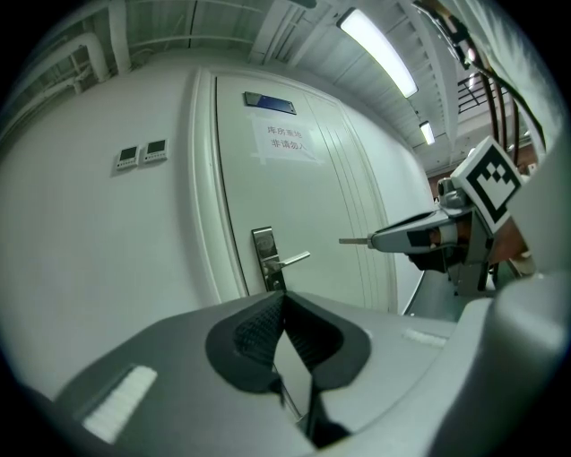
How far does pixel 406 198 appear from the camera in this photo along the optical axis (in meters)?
1.138

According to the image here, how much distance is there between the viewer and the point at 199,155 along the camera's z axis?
1.200 ft

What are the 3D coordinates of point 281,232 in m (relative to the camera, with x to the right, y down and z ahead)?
(-0.016, 0.014, 0.472)

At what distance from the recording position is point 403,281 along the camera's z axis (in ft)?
2.820

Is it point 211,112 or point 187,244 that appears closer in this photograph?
point 187,244

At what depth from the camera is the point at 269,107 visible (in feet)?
1.739

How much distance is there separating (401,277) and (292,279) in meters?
0.976

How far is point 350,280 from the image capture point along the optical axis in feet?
1.957

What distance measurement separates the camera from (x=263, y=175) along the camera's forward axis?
1.546ft

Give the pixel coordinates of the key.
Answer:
(353, 240)

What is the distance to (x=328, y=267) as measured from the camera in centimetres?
54.6

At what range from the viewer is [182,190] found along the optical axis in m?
0.344

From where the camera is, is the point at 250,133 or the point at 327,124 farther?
the point at 327,124

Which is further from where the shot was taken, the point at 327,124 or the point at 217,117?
the point at 327,124

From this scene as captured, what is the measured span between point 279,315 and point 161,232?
411 mm

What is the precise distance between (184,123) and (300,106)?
0.640 meters

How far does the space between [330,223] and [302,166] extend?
0.282m

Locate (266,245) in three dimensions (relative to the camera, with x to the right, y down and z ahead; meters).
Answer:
(-0.061, 0.057, 0.433)
